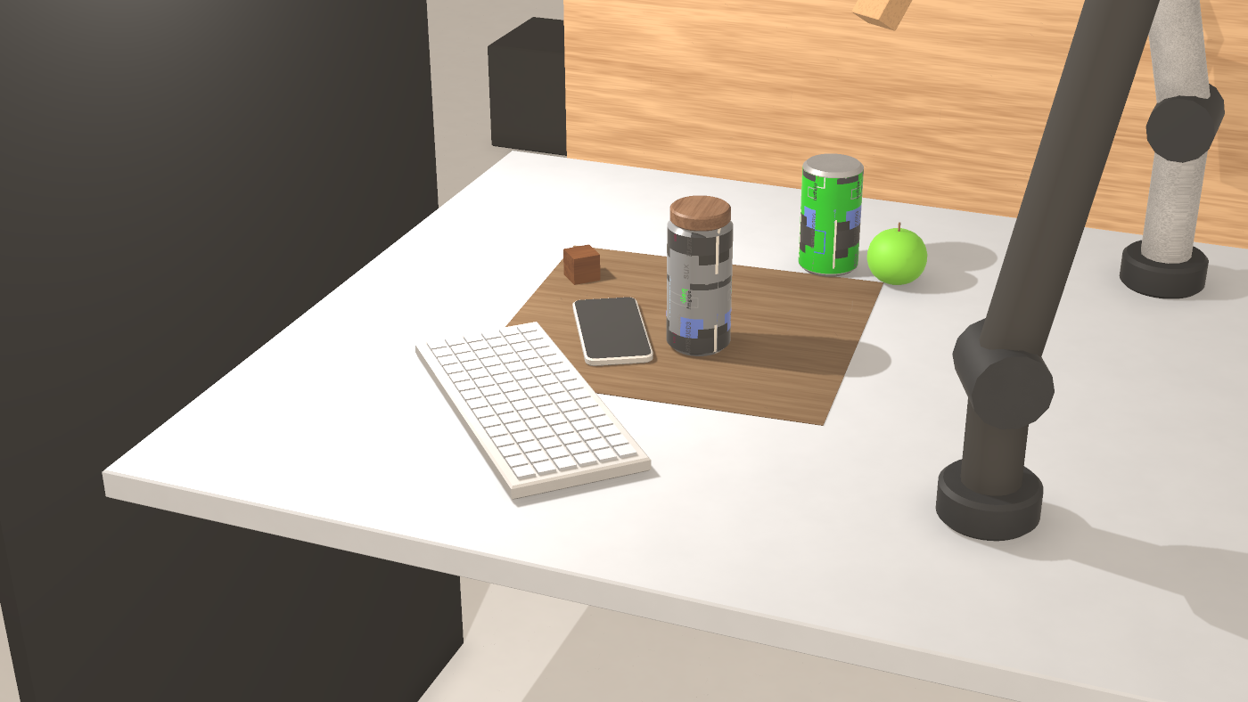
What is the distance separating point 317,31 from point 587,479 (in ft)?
2.468

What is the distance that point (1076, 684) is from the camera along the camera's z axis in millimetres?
1264

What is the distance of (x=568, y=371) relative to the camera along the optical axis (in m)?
1.667

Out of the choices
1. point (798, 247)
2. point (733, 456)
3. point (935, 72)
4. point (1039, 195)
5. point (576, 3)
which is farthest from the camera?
point (576, 3)

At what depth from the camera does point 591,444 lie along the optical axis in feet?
5.061

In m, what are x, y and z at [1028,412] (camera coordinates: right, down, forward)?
(0.323, 0.049, 1.382)

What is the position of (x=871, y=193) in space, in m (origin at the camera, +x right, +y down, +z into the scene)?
(0.333, -0.212, 2.330)

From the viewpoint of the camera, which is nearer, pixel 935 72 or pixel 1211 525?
pixel 1211 525

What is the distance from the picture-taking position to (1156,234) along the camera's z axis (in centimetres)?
184.0

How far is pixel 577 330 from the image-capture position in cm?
178.5

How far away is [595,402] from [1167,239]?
66.4 cm

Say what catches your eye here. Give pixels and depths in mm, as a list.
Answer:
- phone (611,331): 1764 mm
- keyboard (530,411): 1598 mm

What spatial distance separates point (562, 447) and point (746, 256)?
500 mm

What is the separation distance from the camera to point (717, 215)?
1.667 m

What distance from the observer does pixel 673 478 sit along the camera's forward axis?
1523 mm

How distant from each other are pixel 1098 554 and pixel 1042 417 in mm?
231

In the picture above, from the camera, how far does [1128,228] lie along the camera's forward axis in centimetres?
222.1

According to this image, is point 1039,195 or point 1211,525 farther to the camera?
point 1211,525
